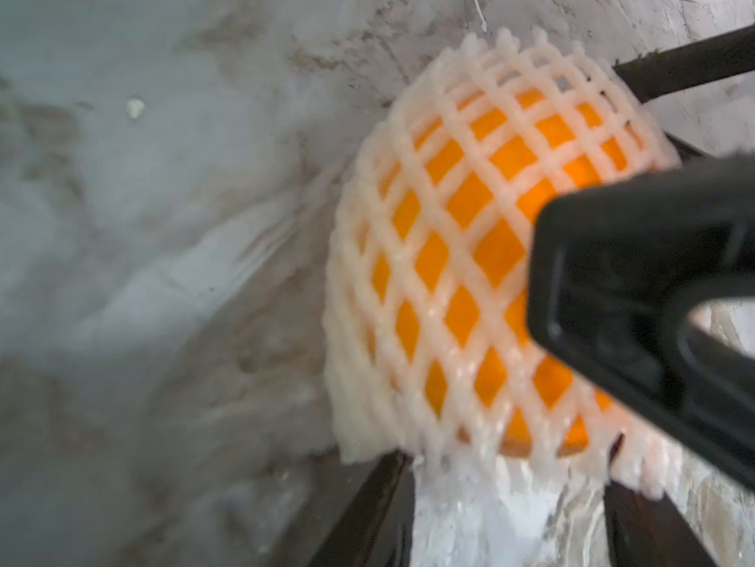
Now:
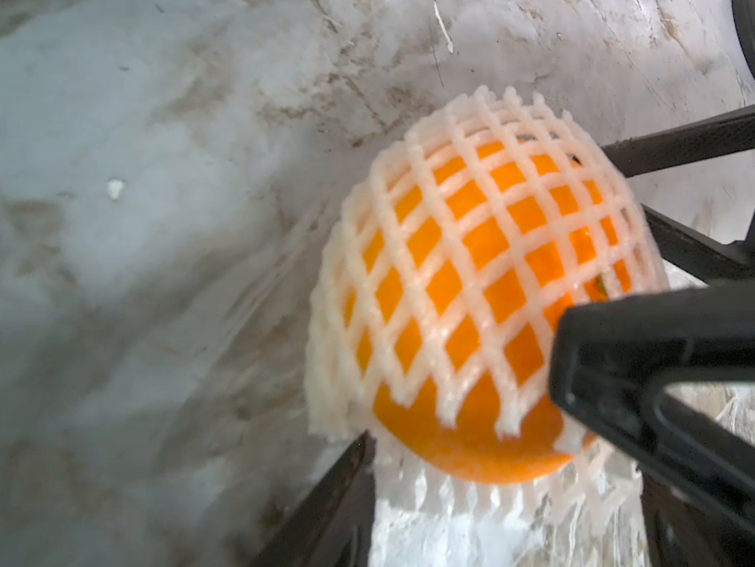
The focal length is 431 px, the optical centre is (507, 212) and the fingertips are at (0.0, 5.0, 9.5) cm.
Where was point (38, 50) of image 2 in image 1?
out of view
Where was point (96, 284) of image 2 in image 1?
[105, 203]
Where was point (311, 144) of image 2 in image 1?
[340, 97]
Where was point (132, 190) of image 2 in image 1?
[152, 112]
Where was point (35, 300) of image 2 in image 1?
[38, 208]
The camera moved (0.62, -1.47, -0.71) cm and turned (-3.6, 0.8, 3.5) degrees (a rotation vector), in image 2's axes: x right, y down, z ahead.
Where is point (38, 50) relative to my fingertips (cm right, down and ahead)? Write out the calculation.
In image 1: out of view, so can't triangulate
Depth: about 8.3 cm
Right of the camera: about -9.0 cm
Down from the camera: about -2.9 cm
From the fingertips = (right, down, depth) - fingertips = (-9.0, -2.9, 8.3) - (0.0, 5.0, 9.5) = (-9.0, -7.9, -1.2) cm
Would the fingertips close on that exact spot? no
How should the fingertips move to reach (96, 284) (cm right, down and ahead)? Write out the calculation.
In image 1: (105, 203)
Lens distortion: small
With the camera's turn undone = (105, 203) rotated by (3.6, -0.8, -3.5) degrees = (92, 201)
Shift in y = 201 - 284 = -83 px
Pixels from centre = 201 - 212 = -11 px
Depth = (focal length * move down - pixels from centre * move ahead) / shift = (431 * (-1.47) - (-11) * (-0.71)) / (-83) = (-633.57 - 7.81) / (-83) = -641.38 / (-83) = 7.7 cm
Right of the camera = (x - centre x) * depth / focal length = (96 - 507) * 7.7 / 431 = -7.3 cm
Down from the camera = (y - centre y) * depth / focal length = (284 - 212) * 7.7 / 431 = 1.3 cm
From the fingertips = (right, down, depth) - fingertips = (-7.3, 1.3, 7.7) - (0.0, 5.0, 9.5) = (-7.3, -3.7, -1.8) cm
Would the fingertips close on that exact spot? no
